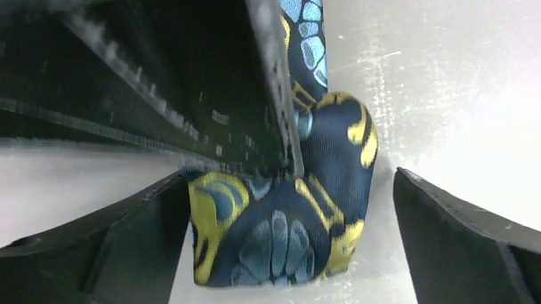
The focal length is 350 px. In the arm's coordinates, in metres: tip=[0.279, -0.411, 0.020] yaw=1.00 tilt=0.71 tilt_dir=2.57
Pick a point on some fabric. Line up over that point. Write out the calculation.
Fabric: pixel (265, 231)
Spot straight below the gripper: (291, 178)
Gap right in the picture ≈ -0.007 m
Gap up in the picture ≈ -0.001 m
Picture right, in the arm's axes = (cos(yaw), sin(yaw)) = (cos(1.00), sin(1.00)) = (0.540, 0.841)
Picture up, in the arm's axes = (-sin(yaw), cos(yaw)) = (-0.841, 0.540)
Move = gap right × picture right + gap up × picture up = -0.007 × (0.540, 0.841) + (-0.001) × (-0.841, 0.540) = (-0.003, -0.006) m
Goal = tip + move = (0.279, -0.411) + (-0.003, -0.006) = (0.276, -0.417) m
Length of the move = √((-0.003)² + (-0.006)²) = 0.007 m
Lined up to begin with (within 0.02 m)? 0.007 < 0.02, so yes
